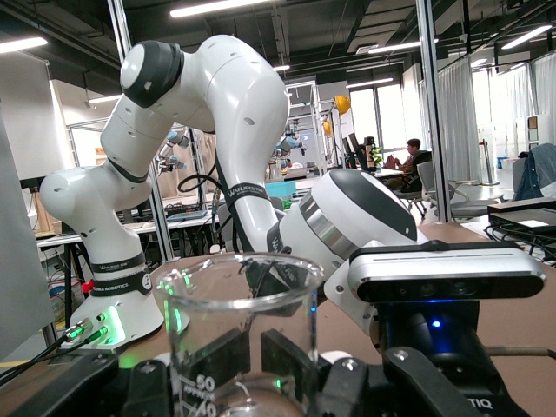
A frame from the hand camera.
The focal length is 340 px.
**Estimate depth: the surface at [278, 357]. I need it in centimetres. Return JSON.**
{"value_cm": 10.3}

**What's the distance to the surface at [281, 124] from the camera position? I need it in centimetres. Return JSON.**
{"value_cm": 44.1}

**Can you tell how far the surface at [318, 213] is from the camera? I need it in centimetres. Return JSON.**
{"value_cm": 28.9}

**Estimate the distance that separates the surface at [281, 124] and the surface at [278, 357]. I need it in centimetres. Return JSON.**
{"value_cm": 37.2}

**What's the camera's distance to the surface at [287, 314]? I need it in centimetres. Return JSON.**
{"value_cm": 10.1}

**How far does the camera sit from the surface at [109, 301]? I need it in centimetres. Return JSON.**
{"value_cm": 71.8}

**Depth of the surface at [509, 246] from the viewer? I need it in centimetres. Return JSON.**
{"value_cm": 21.0}

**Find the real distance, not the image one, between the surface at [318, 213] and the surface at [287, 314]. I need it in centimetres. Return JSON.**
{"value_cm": 19.3}

